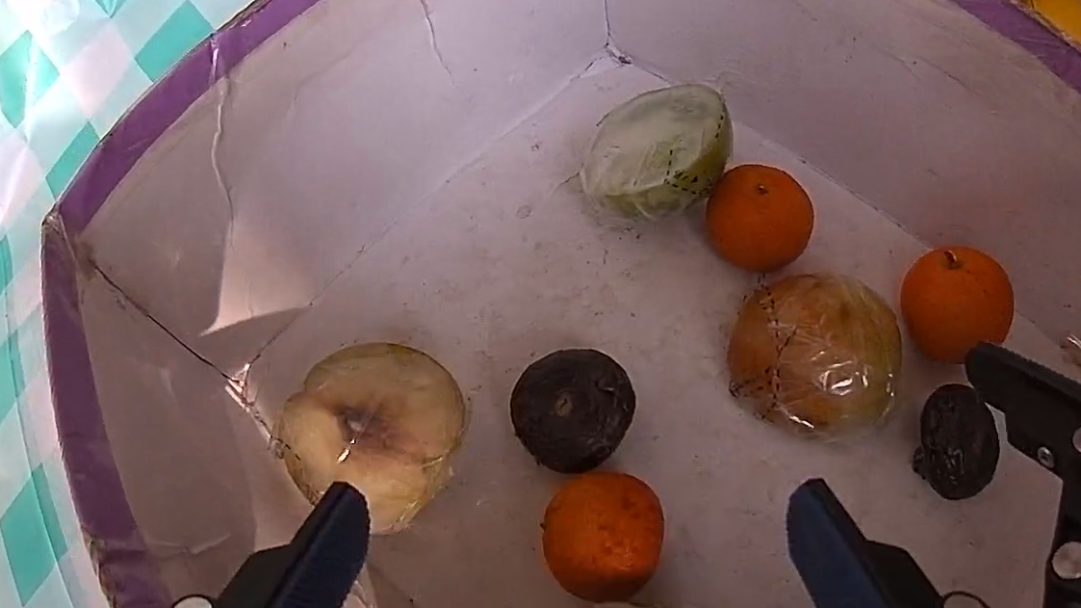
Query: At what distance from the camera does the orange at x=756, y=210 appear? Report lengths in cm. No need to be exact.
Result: roughly 20 cm
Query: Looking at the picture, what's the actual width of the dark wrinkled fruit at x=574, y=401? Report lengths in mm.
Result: roughly 38 mm
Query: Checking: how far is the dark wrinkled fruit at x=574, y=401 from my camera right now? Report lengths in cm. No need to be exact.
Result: roughly 18 cm
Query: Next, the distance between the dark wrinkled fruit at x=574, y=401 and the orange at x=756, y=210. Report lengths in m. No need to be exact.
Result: roughly 0.09 m
